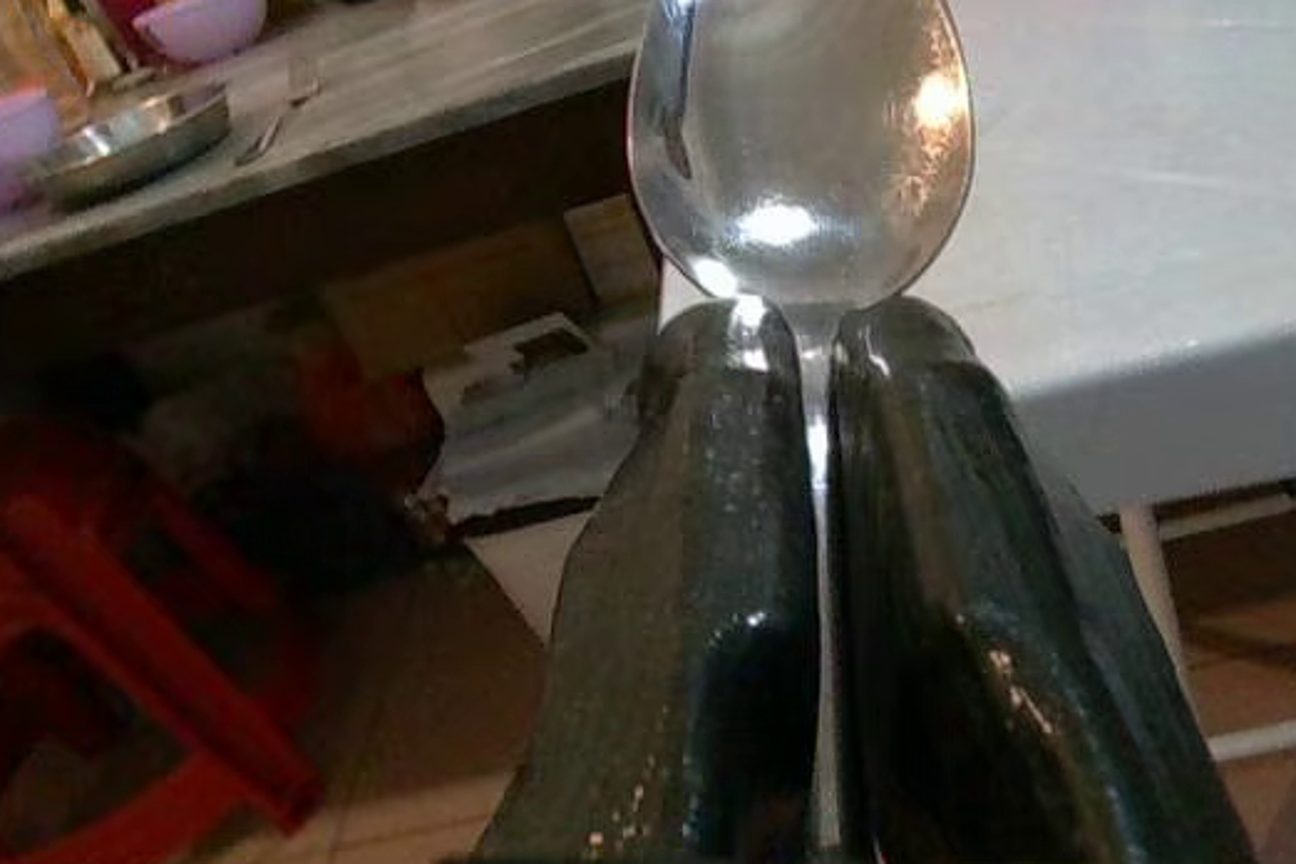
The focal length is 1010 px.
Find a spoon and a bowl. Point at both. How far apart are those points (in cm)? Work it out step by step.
Spoon: at (803, 135), depth ≈ 11.5 cm
Bowl: at (212, 23), depth ≈ 103.3 cm
Difference across the image ≈ 60.6 cm
Depth difference = 103.3 − 11.5 = 91.8 cm
Total distance = √(difference across the image² + depth difference²) = √(60.6² + 91.8²) = 110.0 cm
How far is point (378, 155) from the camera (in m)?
0.609
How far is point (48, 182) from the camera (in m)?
0.650
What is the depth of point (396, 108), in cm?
63.4
